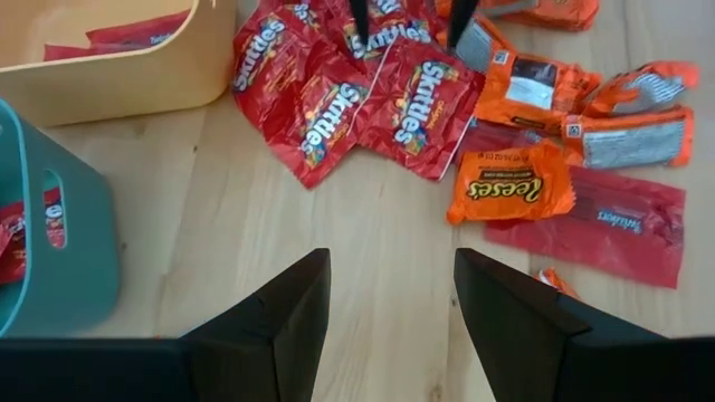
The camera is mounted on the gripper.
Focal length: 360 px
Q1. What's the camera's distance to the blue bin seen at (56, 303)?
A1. 0.18 meters

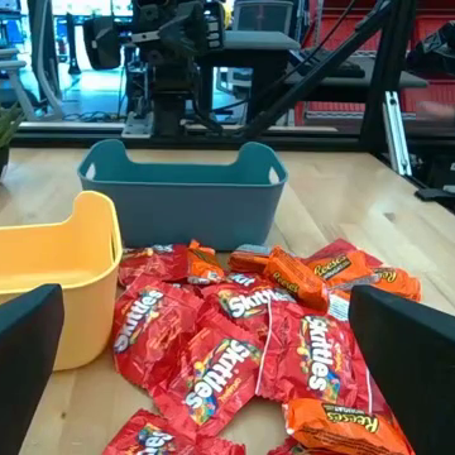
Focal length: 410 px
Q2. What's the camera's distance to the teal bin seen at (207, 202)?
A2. 0.38 meters

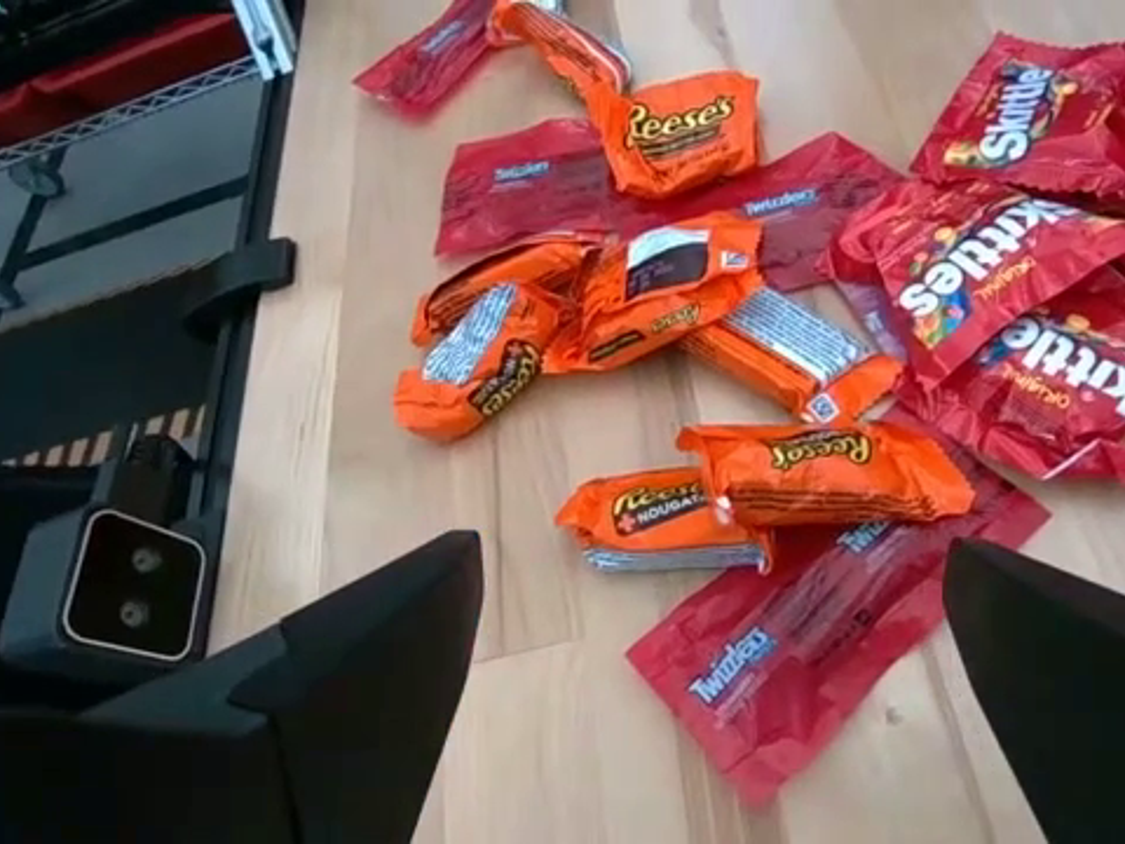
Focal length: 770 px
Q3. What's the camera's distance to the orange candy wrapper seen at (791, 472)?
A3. 0.20 meters

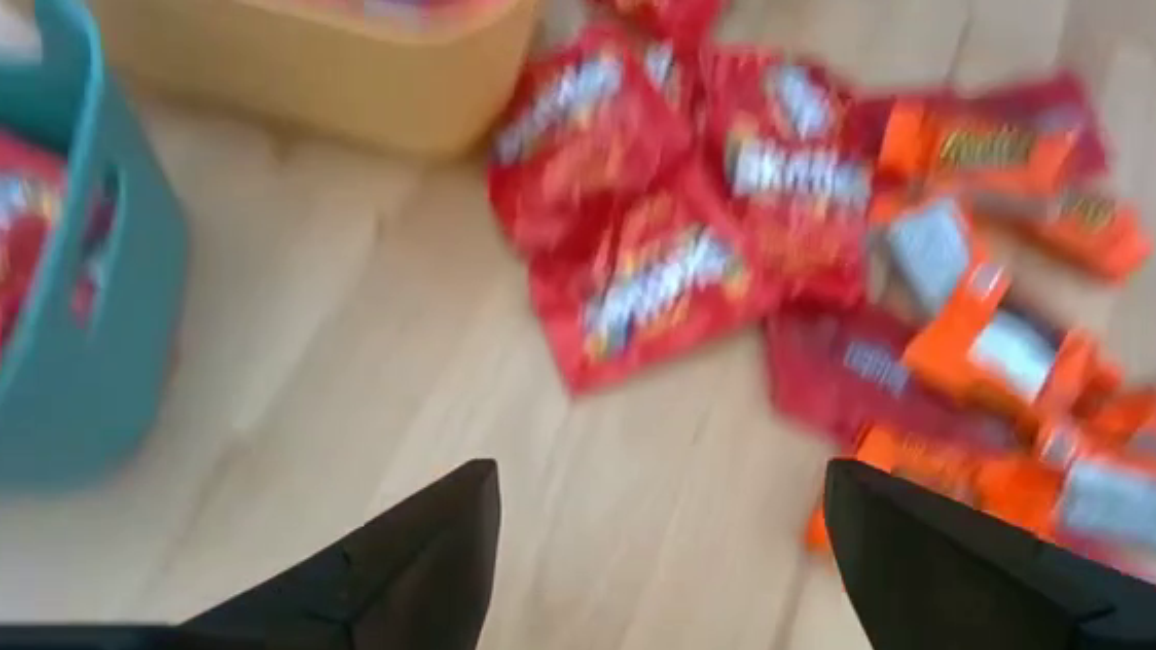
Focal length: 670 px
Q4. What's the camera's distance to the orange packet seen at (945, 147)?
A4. 0.27 meters

